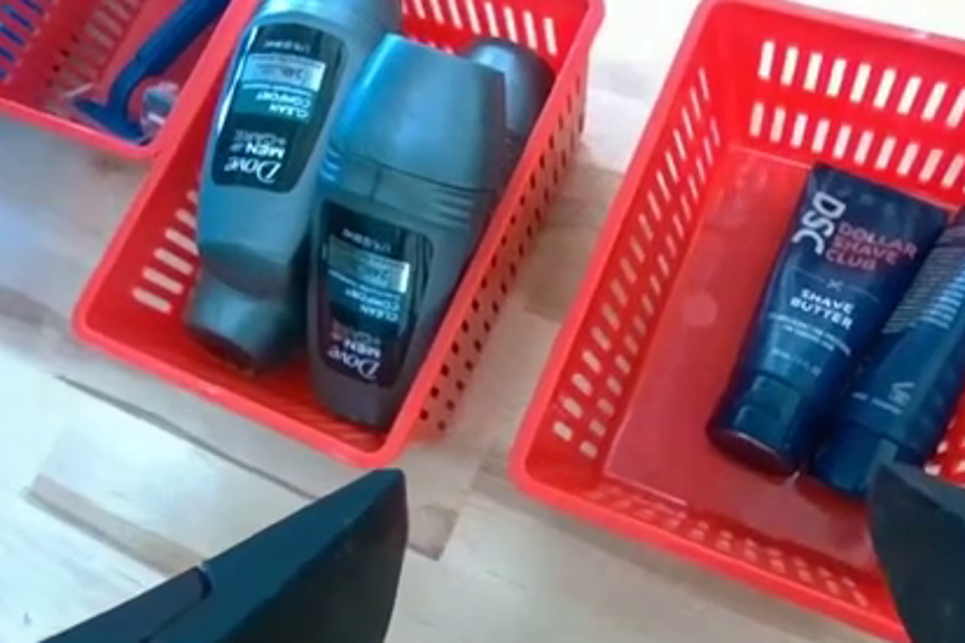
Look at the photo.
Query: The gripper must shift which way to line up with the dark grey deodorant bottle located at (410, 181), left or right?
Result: left
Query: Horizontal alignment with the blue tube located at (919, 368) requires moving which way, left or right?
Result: right
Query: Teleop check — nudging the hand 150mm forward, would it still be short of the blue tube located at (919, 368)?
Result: no
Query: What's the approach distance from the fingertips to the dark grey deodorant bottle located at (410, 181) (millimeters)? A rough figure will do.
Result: 100mm
